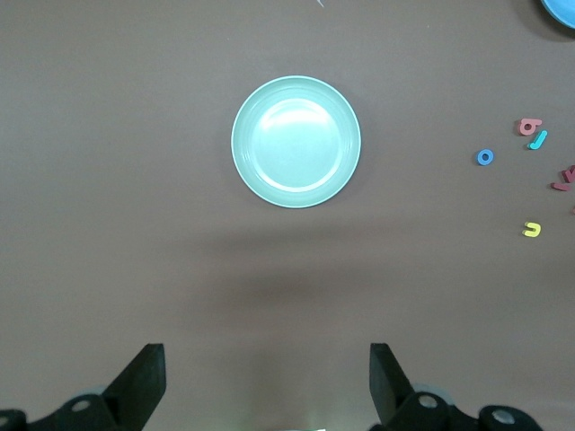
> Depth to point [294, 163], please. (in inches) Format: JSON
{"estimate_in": 21.9}
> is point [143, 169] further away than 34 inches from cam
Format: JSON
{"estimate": false}
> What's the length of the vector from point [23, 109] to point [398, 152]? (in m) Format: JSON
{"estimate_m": 0.603}
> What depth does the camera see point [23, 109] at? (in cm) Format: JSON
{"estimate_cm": 55.0}
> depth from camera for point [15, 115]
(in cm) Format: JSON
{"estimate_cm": 55.2}
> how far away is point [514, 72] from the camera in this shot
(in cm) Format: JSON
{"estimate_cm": 53.4}
